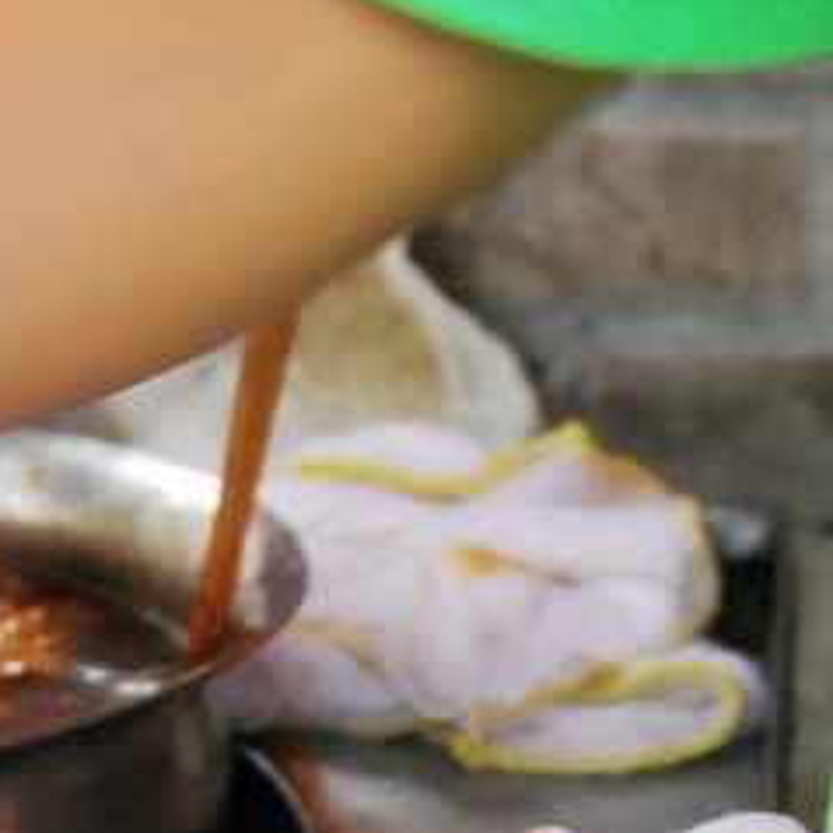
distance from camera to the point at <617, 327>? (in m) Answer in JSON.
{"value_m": 1.92}
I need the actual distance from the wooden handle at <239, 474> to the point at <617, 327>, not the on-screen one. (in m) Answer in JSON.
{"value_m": 0.40}
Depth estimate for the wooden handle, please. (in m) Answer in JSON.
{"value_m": 1.57}
